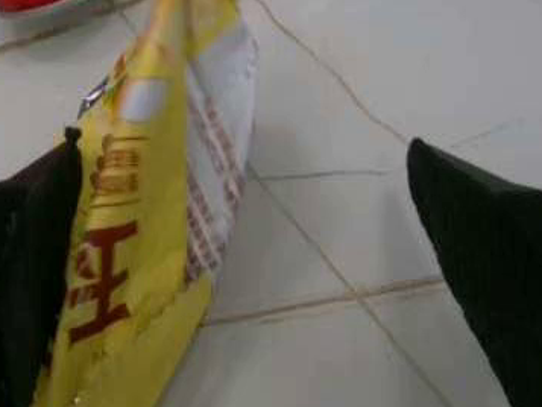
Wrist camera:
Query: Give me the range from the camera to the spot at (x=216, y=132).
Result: Approx. 12.6cm
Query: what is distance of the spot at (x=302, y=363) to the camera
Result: Approx. 11.3cm
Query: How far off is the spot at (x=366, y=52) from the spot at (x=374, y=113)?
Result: Approx. 2.1cm
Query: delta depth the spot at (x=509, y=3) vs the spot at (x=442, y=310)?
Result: Approx. 5.1cm
